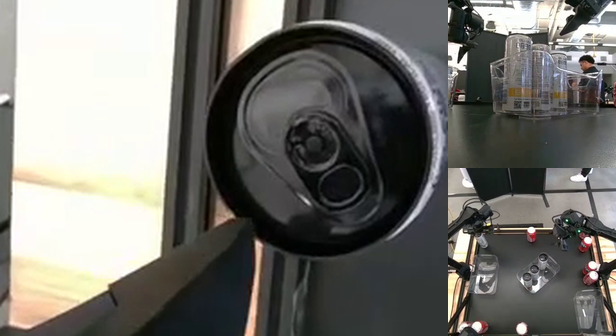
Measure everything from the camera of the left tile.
Going straight from the surface at x=1, y=196 to the silver can near x=324, y=143 covers 50.4 inches.
The z-distance from the camera to the silver can near x=324, y=143 is 5.2 inches.
The surface at x=180, y=31 sits 11.6 inches from the camera.
The surface at x=333, y=43 and the surface at x=180, y=31 are 6.9 inches apart.
From the camera's viewpoint, the closer of the surface at x=360, y=131 and the surface at x=159, y=168 is the surface at x=360, y=131.
From the lens, the surface at x=254, y=47 is about 5.3 inches away.
